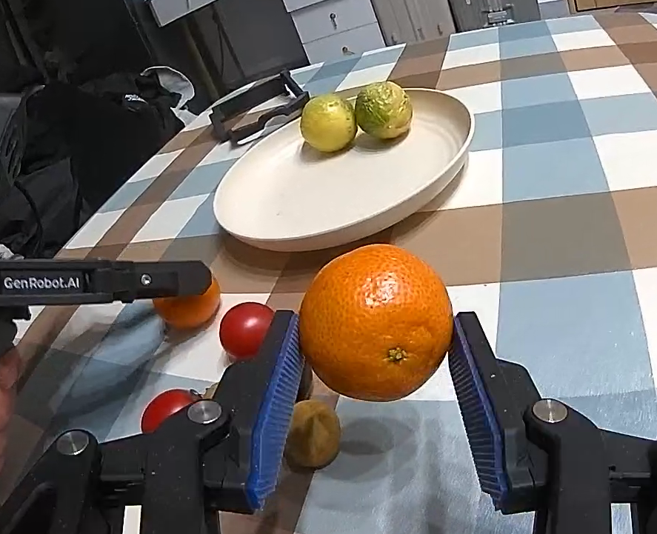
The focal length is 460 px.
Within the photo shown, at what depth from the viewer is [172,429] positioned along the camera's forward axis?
0.258ft

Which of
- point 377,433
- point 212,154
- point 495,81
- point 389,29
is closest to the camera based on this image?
point 377,433

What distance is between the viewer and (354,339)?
0.11 meters

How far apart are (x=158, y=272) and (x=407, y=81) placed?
0.35 m

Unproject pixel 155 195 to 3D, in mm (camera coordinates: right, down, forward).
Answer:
(-191, -74, 471)

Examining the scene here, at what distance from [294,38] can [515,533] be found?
242.0 centimetres

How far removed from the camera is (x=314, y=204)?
0.32m

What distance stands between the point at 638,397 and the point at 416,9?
5.864 ft

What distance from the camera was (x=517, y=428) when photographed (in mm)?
75

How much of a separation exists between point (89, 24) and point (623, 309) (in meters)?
2.45

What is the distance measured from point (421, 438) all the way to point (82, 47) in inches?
98.50

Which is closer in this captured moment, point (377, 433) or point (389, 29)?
point (377, 433)

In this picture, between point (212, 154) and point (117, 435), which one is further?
point (212, 154)

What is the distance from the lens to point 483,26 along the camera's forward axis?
1524mm

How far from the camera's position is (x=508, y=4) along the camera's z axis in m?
1.43

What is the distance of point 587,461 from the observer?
2.44 inches

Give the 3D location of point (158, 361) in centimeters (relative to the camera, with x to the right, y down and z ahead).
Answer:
(-10.3, 5.8, 26.0)

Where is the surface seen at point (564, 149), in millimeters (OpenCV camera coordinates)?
(155, -75, 264)

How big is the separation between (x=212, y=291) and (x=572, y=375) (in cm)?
19.5

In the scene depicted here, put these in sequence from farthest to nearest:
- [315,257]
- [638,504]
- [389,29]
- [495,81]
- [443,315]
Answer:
1. [389,29]
2. [495,81]
3. [315,257]
4. [443,315]
5. [638,504]

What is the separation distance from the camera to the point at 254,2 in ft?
6.80

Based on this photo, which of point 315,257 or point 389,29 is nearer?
point 315,257

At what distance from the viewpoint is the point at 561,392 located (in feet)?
0.51
